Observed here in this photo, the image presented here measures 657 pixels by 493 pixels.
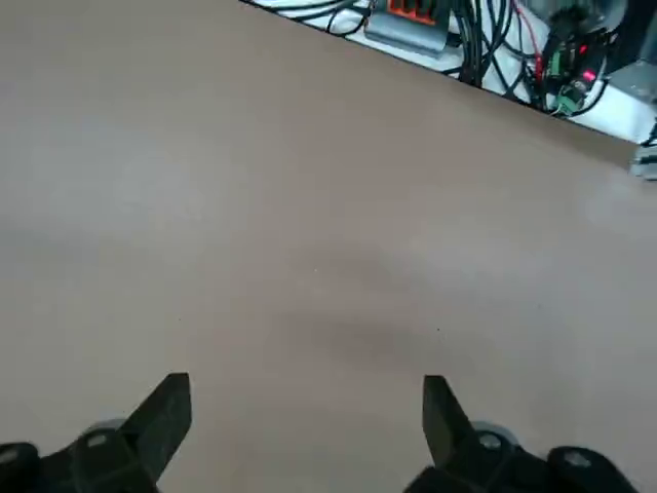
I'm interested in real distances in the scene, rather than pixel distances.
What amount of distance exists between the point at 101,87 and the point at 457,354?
514mm

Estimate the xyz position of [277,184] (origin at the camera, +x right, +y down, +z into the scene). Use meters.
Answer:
(-0.060, -0.077, 0.456)

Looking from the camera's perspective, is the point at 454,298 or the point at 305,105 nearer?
the point at 305,105

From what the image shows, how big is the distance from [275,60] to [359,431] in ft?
1.477

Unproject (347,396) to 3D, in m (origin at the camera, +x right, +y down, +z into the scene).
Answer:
(0.021, 0.176, 0.482)

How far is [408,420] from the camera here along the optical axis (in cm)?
49.6

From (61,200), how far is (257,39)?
277mm

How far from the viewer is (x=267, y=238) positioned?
458 mm

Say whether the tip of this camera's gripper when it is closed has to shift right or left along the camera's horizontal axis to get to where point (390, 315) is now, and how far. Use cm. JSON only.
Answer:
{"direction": "right", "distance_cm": 8.2}

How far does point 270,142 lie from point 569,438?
21.65 inches

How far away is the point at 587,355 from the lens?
53.1 centimetres

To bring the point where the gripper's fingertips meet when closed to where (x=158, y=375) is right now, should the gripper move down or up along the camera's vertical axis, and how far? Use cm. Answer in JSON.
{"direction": "down", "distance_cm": 8.8}

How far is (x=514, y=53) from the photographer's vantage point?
19.87 inches

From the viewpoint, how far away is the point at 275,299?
0.462 meters

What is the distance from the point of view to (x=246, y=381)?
46.2cm

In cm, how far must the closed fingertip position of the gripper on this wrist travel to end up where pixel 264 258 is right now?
31.3

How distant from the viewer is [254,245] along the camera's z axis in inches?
17.94

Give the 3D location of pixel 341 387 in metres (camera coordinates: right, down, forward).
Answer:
(0.013, 0.164, 0.480)

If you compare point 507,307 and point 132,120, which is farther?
point 507,307

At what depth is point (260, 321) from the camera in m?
0.461

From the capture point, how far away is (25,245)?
420mm

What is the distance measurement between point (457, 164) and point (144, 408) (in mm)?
454

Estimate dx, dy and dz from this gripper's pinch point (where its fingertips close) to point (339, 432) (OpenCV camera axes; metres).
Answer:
(0.019, 0.169, 0.327)

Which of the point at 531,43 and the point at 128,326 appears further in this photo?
the point at 531,43

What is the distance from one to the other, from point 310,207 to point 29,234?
0.991ft
